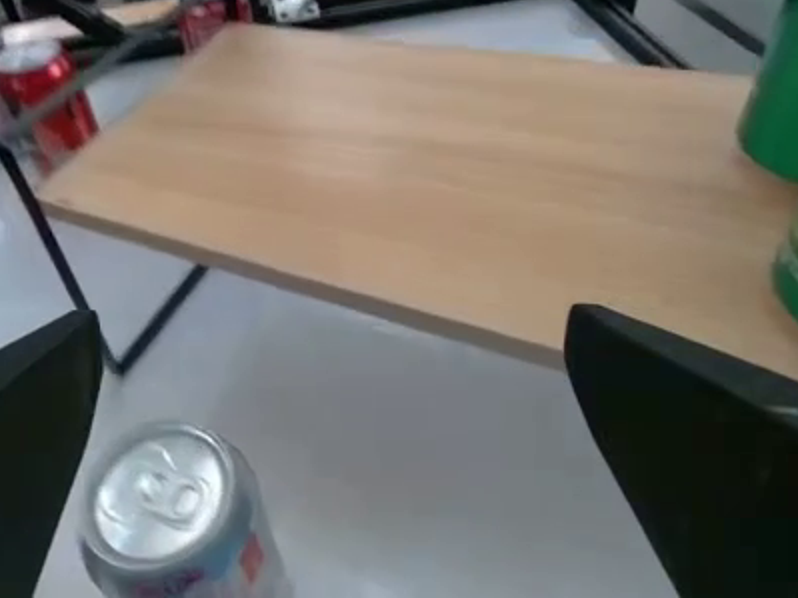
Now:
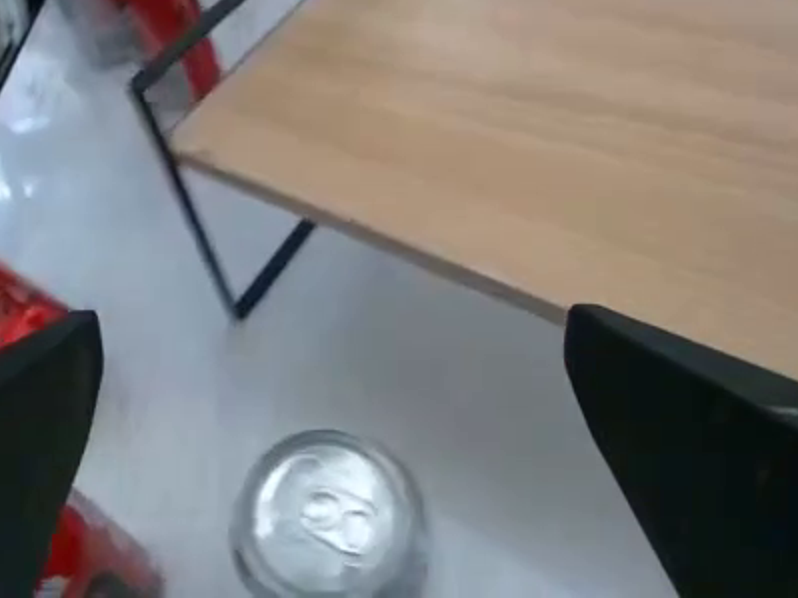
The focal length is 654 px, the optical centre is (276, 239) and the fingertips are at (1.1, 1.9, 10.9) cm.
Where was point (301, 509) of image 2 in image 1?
[136, 488]
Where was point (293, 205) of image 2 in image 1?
[157, 242]
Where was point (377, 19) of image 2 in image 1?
[235, 92]
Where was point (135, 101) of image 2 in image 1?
[1, 156]
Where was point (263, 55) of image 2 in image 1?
[127, 123]
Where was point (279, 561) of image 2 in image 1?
[111, 535]
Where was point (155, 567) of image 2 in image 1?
out of view
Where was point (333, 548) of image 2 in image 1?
[161, 518]
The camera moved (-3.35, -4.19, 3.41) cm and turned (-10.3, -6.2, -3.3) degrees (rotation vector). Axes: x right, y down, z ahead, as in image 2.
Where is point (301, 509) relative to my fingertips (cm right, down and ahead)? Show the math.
Match in image 1: (136, 488)
Lens distortion: small
Corrected for the turn = (136, 488) rotated by (10.3, 6.2, 3.3) degrees = (204, 352)
Shift in y = 352 - 509 = -157 px
Pixels from centre = 352 - 239 = 113 px
Depth = (focal length * move down - pixels from centre * move ahead) / shift = (654 * (-4.19) - 113 * 3.41) / (-157) = (-2740.26 - 385.33) / (-157) = -3125.59 / (-157) = 19.9 cm
Right of the camera = (x - centre x) * depth / focal length = (301 - 276) * 19.9 / 654 = 0.8 cm
Down from the camera = (y - centre y) * depth / focal length = (509 - 239) * 19.9 / 654 = 8.2 cm
From the fingertips = (right, down, depth) - fingertips = (0.8, 8.2, 19.9) - (1.1, 1.9, 10.9) = (-0.3, 6.3, 9.0) cm
Would closing now pinch that exact spot? no
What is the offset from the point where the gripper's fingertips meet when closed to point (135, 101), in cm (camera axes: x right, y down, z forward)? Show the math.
Match in image 1: (1, 156)
Lens distortion: small
Corrected for the turn = (1, 156) rotated by (10.3, 6.2, 3.3) degrees = (80, 24)
Shift in y = 24 - 101 = -77 px
Pixels from centre = 24 - 239 = -215 px
Depth = (focal length * move down - pixels from centre * move ahead) / shift = (654 * (-4.19) - (-215) * 3.41) / (-77) = (-2740.26 - (-733.15)) / (-77) = -2007.11 / (-77) = 26.1 cm
Right of the camera = (x - centre x) * depth / focal length = (135 - 276) * 26.1 / 654 = -5.6 cm
Down from the camera = (y - centre y) * depth / focal length = (101 - 239) * 26.1 / 654 = -5.5 cm
From the fingertips = (right, down, depth) - fingertips = (-5.6, -5.5, 26.1) - (1.1, 1.9, 10.9) = (-6.7, -7.4, 15.2) cm
Would closing now pinch that exact spot? no
